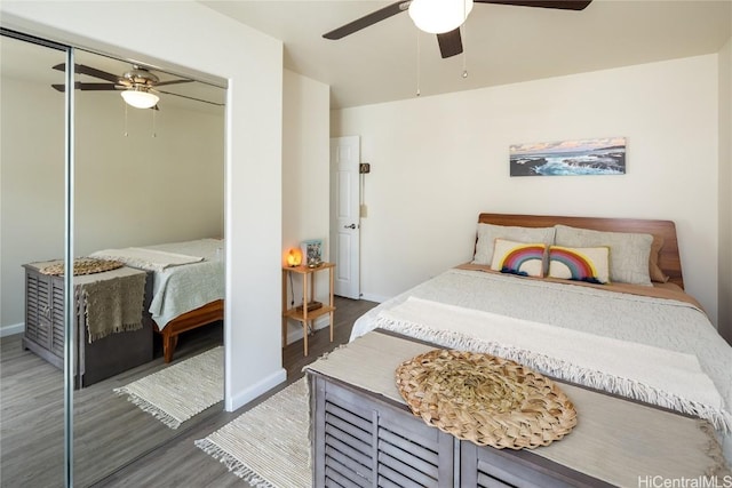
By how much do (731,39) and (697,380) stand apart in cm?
258

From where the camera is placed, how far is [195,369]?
6.96 feet

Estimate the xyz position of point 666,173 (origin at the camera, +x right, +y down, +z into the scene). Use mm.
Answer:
(2427, -573, 2850)

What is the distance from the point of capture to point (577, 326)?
168 centimetres

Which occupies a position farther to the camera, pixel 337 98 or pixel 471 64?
pixel 337 98

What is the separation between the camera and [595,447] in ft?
2.91

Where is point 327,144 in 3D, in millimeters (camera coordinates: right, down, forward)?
(-378, -982, 3479)

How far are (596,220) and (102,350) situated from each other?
3578 millimetres

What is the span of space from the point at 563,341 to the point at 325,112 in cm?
286

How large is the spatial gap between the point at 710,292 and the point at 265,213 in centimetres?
347

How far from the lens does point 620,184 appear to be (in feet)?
9.84

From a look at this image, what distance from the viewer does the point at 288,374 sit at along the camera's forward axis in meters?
2.68

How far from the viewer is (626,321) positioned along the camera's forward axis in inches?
69.2

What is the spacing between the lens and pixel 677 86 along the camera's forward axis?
2777mm

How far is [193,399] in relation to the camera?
6.98 ft

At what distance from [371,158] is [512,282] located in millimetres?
2487

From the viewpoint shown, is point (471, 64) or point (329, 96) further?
point (329, 96)

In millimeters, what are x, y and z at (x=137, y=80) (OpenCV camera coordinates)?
(-1120, -803, 1730)

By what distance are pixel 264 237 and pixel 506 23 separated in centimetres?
205

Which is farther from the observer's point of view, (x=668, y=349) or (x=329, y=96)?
(x=329, y=96)

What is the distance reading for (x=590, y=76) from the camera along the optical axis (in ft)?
10.0

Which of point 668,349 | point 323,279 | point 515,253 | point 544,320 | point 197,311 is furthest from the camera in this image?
point 323,279

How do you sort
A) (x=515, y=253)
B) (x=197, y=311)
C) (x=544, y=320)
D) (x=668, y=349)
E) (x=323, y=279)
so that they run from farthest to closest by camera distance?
(x=323, y=279), (x=515, y=253), (x=197, y=311), (x=544, y=320), (x=668, y=349)
